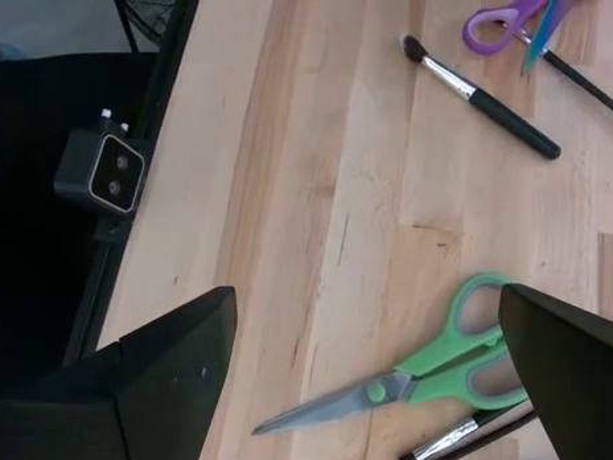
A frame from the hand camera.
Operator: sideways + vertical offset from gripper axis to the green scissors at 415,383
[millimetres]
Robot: 34 mm right, then 117 mm down
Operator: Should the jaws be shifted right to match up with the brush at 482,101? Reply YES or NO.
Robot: YES
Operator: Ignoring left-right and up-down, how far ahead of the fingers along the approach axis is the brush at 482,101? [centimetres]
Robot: 22.0 cm
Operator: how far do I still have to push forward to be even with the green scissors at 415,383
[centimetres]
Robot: 11.2 cm
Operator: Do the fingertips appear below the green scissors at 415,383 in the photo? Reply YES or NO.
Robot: NO
